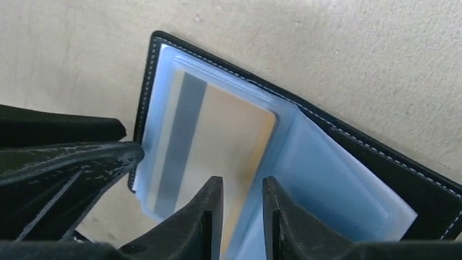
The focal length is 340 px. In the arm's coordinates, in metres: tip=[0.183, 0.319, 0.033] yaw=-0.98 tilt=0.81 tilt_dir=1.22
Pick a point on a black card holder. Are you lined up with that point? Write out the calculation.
Black card holder: pixel (444, 204)
Where the gripper would land if lowered straight down: (259, 173)
Error right in the image ≈ 0.076 m
Error up in the image ≈ 0.001 m
Image right, in the arm's axes = (cos(yaw), sin(yaw)) = (cos(-0.98), sin(-0.98)) = (0.557, -0.830)
Image up, in the arm's axes = (-sin(yaw), cos(yaw)) = (0.830, 0.557)
Move = error right × image right + error up × image up = 0.076 × (0.557, -0.830) + 0.001 × (0.830, 0.557) = (0.043, -0.063) m
New position = tip + move = (0.183, 0.319) + (0.043, -0.063) = (0.226, 0.256) m
Length of the move = √(0.043² + (-0.063)²) = 0.076 m
Lined up (within 0.02 m)? 0.076 ≥ 0.02, so no
